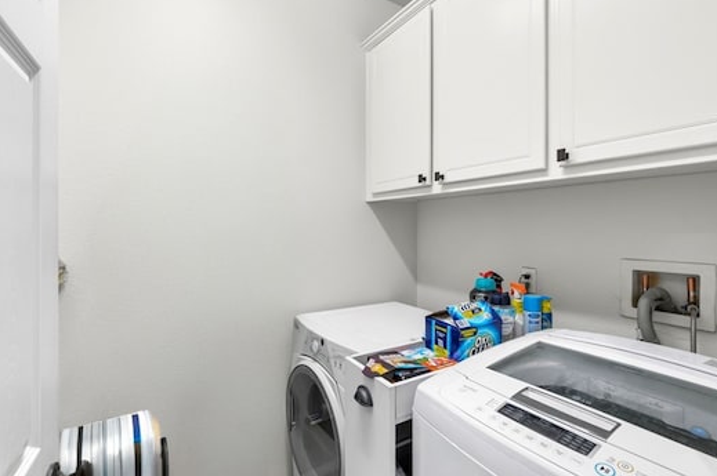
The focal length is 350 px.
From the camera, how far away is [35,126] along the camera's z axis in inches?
23.9

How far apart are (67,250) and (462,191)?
156 centimetres

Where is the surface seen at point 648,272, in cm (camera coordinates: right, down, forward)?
(100, 12, 118)

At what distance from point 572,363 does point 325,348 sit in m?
0.87

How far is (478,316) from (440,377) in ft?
1.07

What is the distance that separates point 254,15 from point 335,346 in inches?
62.3

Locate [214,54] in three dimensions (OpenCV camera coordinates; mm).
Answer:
(-653, -844, 1592)

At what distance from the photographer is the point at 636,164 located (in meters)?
0.92

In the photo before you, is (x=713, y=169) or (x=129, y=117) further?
(x=129, y=117)

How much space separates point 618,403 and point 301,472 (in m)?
1.37

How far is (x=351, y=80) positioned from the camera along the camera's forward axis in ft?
6.42

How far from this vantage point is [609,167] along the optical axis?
978mm

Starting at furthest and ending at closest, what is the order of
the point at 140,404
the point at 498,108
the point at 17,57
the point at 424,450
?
the point at 140,404, the point at 498,108, the point at 424,450, the point at 17,57

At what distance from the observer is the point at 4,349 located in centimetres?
50

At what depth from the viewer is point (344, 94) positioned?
6.37ft

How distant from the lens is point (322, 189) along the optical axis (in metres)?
1.90

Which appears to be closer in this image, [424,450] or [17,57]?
[17,57]

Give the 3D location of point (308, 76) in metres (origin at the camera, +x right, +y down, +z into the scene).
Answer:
(-0.26, -0.86, 1.83)

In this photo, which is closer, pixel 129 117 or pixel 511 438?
pixel 511 438

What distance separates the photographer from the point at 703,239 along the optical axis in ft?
3.47

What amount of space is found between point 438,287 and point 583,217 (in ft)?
2.99

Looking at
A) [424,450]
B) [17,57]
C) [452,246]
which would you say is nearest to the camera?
[17,57]

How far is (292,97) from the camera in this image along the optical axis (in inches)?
70.5
